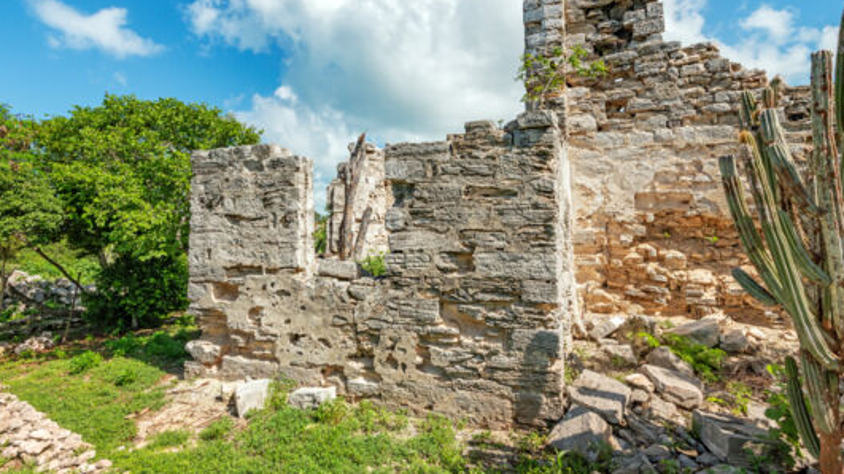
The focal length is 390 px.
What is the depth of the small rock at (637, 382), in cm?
409.8
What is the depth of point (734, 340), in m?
4.652
